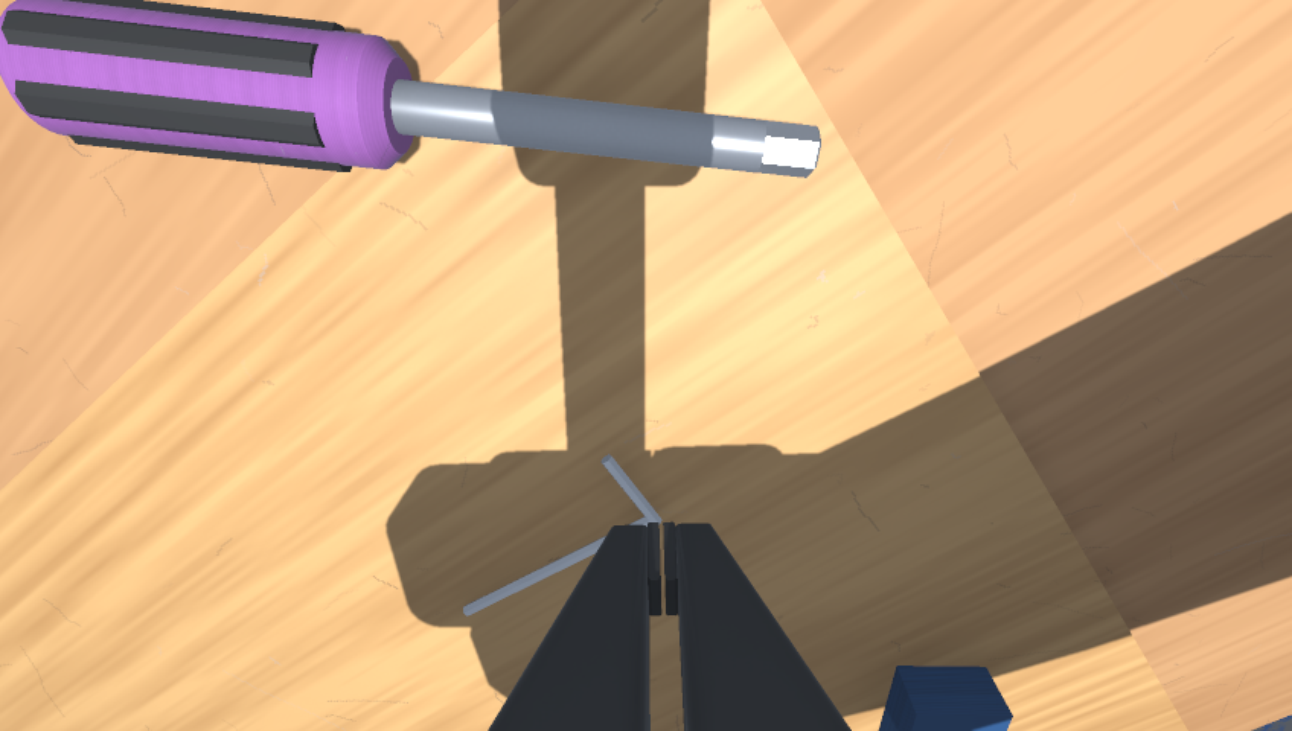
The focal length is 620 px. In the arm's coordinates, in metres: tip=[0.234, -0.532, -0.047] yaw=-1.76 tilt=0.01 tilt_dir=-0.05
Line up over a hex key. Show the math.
Hex key: at (578, 553)
Going straight down, the gripper lands at: (659, 448)
Error right in the image ~ -0.022 m
Error up in the image ~ -0.032 m
Image right, in the arm's axes = (cos(yaw), sin(yaw)) = (cos(-1.76), sin(-1.76)) = (-0.188, -0.982)
Image up, in the arm's axes = (-sin(yaw), cos(yaw)) = (0.982, -0.188)
Move = error right * image right + error up * image up = -0.022 * (-0.188, -0.982) + (-0.032) * (0.982, -0.188) = (-0.027, 0.028) m
New position = tip + move = (0.234, -0.532) + (-0.027, 0.028) = (0.207, -0.504) m
Length of the move = sqrt((-0.027)**2 + 0.028**2) = 0.039 m
Lined up to begin with (within 0.02 m)? 0.039 >= 0.02, so no
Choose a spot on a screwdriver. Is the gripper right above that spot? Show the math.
Screwdriver: at (320, 96)
Going straight down, the gripper lands at: (659, 448)
Error right in the image ~ -0.052 m
Error up in the image ~ 0.084 m
Image right, in the arm's axes = (cos(yaw), sin(yaw)) = (cos(-1.76), sin(-1.76)) = (-0.188, -0.982)
Image up, in the arm's axes = (-sin(yaw), cos(yaw)) = (0.982, -0.188)
Move = error right * image right + error up * image up = -0.052 * (-0.188, -0.982) + 0.084 * (0.982, -0.188) = (0.092, 0.035) m
New position = tip + move = (0.234, -0.532) + (0.092, 0.035) = (0.326, -0.497) m
Length of the move = sqrt(0.092**2 + 0.035**2) = 0.098 m
Lined up (within 0.02 m)? 0.098 >= 0.02, so no
